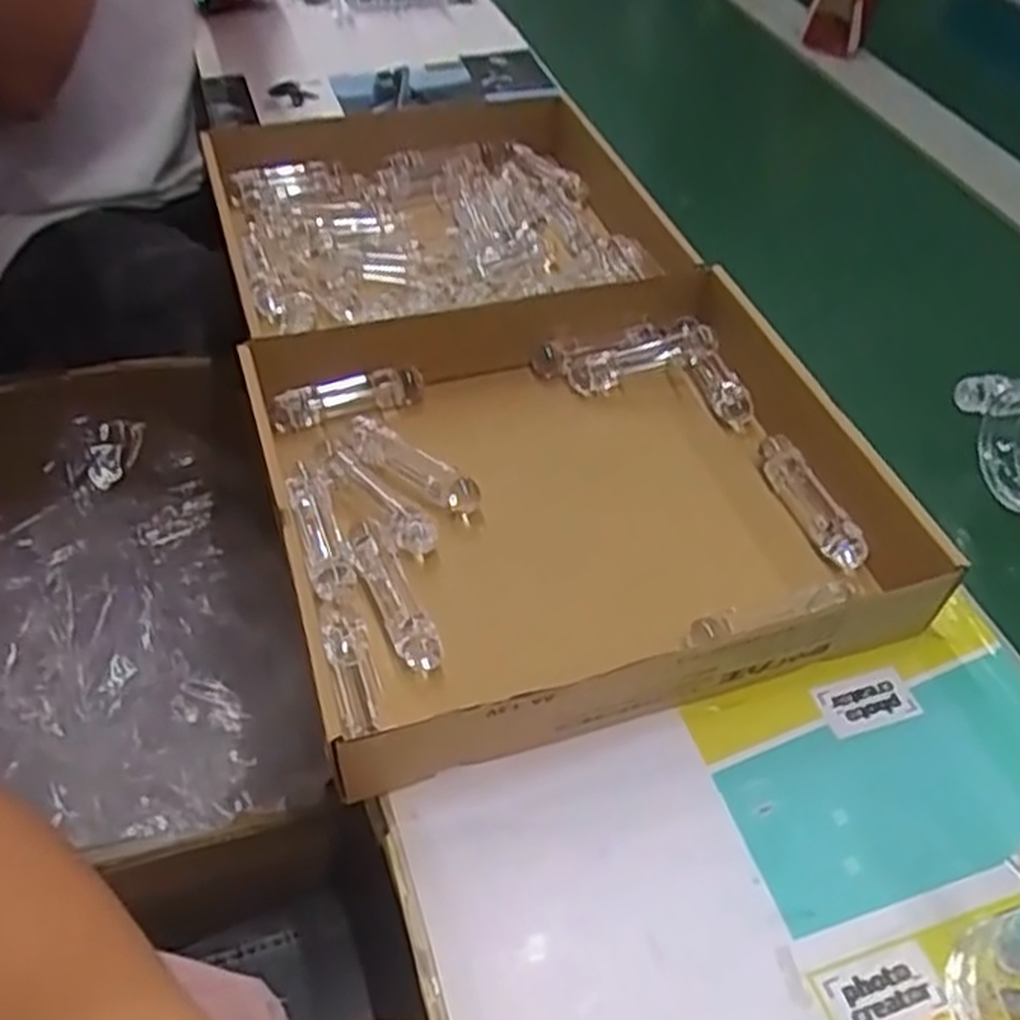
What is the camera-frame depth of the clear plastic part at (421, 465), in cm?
53.3
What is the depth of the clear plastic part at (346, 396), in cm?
56.8
